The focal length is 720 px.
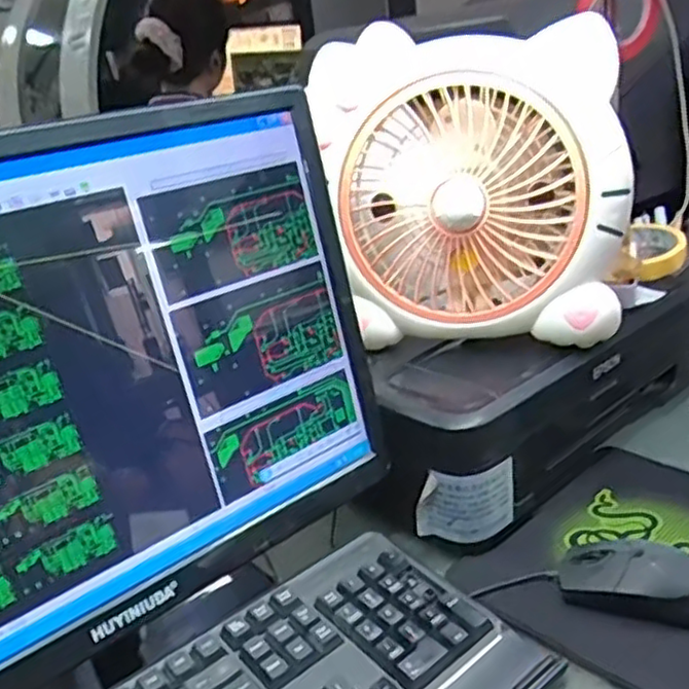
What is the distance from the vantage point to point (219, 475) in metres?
0.479

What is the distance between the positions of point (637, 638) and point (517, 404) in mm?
180

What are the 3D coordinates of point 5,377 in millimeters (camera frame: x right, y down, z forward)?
(-183, 18, 393)

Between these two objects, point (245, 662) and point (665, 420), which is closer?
point (245, 662)

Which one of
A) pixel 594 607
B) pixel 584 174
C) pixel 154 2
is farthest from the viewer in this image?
pixel 154 2

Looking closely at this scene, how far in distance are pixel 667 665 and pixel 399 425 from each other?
0.240m

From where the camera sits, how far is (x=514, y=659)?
1.472 feet

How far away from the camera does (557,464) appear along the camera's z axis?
644 mm

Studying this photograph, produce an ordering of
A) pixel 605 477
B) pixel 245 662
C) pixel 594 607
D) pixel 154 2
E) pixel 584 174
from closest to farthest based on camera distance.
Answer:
pixel 245 662 < pixel 594 607 < pixel 584 174 < pixel 605 477 < pixel 154 2

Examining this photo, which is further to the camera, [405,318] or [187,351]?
[405,318]

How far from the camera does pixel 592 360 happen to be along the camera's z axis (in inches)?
24.44

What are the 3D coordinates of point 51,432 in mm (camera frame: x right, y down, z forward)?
(-165, 50, 409)

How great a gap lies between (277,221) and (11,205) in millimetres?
165

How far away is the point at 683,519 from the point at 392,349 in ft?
0.931

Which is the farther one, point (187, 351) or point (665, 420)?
point (665, 420)

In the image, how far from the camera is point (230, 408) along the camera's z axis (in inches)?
18.88

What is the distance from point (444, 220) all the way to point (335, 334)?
5.10 inches

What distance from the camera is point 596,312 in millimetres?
585

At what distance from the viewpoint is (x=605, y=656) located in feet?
1.477

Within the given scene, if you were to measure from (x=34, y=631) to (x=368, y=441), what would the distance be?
0.849ft

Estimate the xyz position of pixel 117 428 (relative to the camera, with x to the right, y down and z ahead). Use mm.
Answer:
(-237, 88, 756)

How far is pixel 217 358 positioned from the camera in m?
0.469

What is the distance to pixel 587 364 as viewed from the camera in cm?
61.7
